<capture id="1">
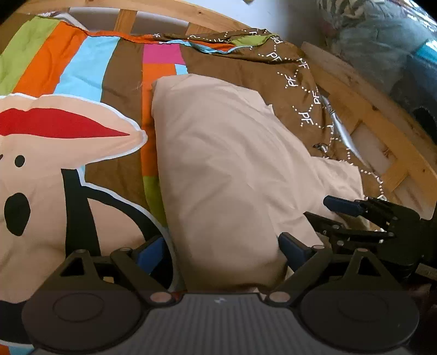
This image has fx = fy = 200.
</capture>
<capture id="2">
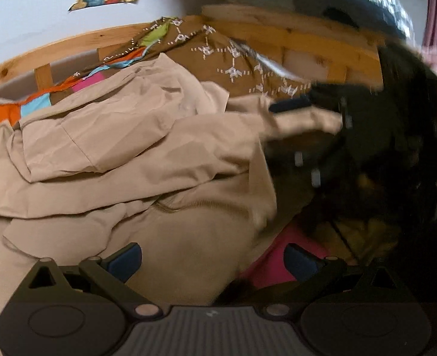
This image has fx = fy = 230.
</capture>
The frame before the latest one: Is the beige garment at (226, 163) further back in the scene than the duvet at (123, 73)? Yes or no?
No.

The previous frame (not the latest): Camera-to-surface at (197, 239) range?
~0.136 meters.

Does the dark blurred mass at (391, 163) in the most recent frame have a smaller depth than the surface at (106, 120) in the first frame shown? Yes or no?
Yes.

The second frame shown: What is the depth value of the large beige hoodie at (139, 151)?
~0.307 meters.

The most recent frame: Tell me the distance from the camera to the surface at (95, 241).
~0.187 meters.

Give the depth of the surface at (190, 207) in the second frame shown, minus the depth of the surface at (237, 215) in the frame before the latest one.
0.111 meters.

